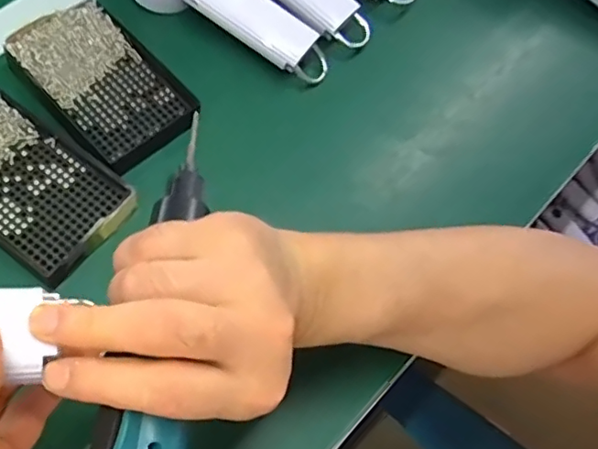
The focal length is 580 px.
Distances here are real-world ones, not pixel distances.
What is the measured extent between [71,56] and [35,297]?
272mm

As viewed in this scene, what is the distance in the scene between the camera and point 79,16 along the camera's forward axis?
1.500 feet

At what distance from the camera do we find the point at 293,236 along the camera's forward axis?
0.309m

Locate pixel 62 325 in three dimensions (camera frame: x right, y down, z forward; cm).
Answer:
(-9.4, 4.1, 21.9)

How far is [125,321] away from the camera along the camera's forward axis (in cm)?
21.0

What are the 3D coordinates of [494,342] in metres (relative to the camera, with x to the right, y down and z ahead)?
(0.110, 0.070, 0.362)

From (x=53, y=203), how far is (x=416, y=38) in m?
0.339

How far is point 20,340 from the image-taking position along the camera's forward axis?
0.726 feet

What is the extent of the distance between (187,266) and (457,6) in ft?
1.459

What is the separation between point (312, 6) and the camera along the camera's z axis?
523mm

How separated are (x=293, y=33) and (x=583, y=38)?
0.910 ft

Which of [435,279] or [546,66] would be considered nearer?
[435,279]

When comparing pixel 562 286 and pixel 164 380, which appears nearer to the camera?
pixel 164 380

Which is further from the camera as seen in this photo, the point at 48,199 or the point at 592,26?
the point at 592,26

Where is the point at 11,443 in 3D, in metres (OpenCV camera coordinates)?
(-0.132, 0.101, 0.244)

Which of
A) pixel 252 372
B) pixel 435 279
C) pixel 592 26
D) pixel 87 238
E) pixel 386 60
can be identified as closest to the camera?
pixel 252 372

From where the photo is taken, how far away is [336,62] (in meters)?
0.520

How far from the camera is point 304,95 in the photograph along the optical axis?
0.500 m

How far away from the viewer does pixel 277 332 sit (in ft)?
0.783

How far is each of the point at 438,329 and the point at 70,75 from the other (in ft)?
1.056

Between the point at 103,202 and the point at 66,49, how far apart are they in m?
0.135

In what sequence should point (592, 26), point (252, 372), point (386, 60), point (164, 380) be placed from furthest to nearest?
1. point (592, 26)
2. point (386, 60)
3. point (252, 372)
4. point (164, 380)

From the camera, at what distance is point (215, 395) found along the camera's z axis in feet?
0.734
